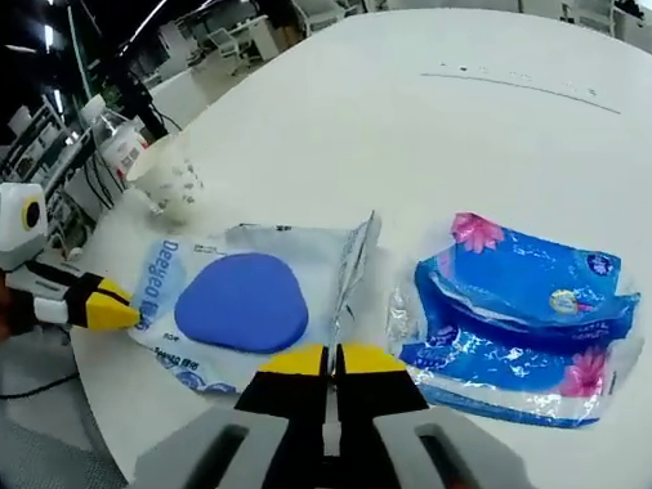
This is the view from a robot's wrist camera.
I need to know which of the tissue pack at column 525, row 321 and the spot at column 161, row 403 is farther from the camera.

The spot at column 161, row 403

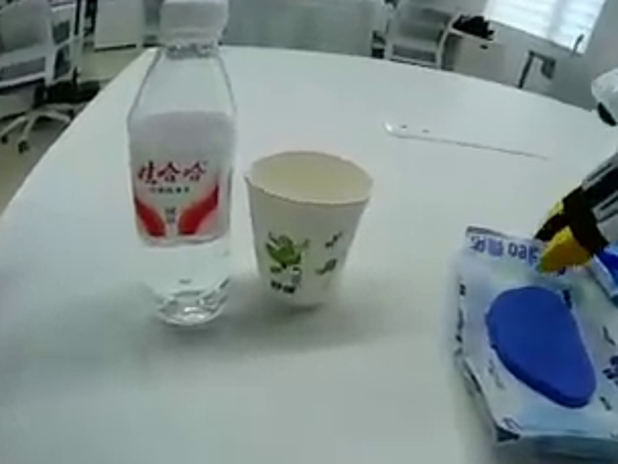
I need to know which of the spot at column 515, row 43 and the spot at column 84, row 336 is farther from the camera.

The spot at column 515, row 43

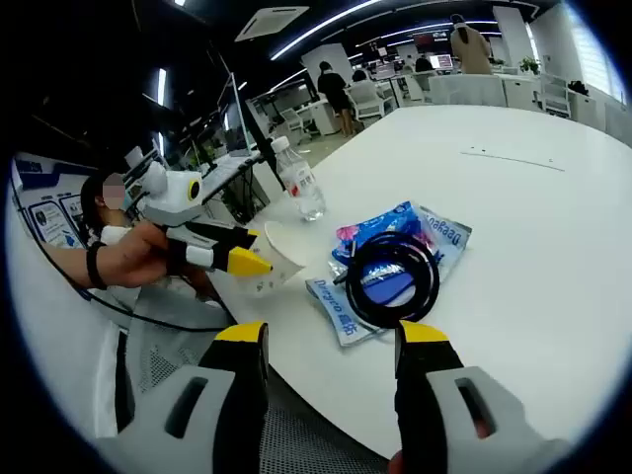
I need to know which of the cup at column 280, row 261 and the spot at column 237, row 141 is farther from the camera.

The spot at column 237, row 141

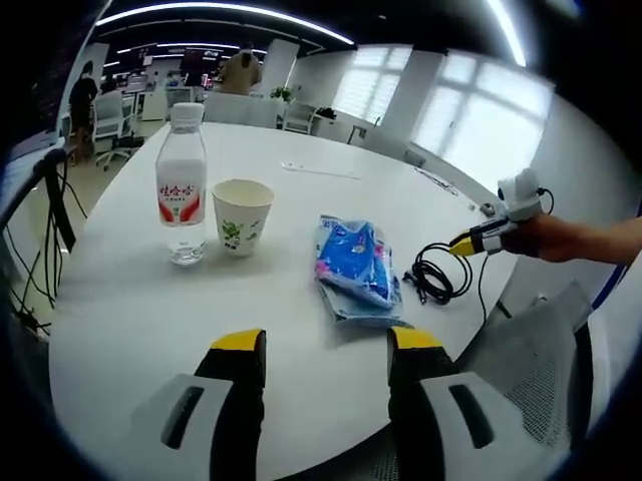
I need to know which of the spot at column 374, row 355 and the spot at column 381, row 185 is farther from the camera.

The spot at column 381, row 185

